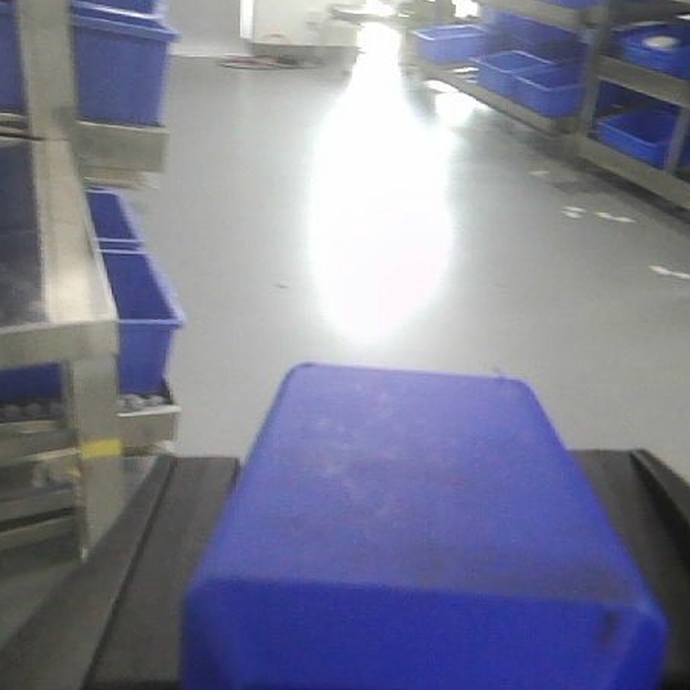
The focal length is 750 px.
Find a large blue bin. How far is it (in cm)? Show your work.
Location: (413, 537)
Opposite edges: (216, 527), (611, 527)
Apparent size = 611 - 216 = 395 px
True size ~ 4.2 cm
Distance = focal length * true size / apparent size = 750 * 4.2 / 395 = 8.0 cm
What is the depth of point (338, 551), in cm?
7.3
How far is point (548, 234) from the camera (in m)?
3.23
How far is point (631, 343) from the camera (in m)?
2.37
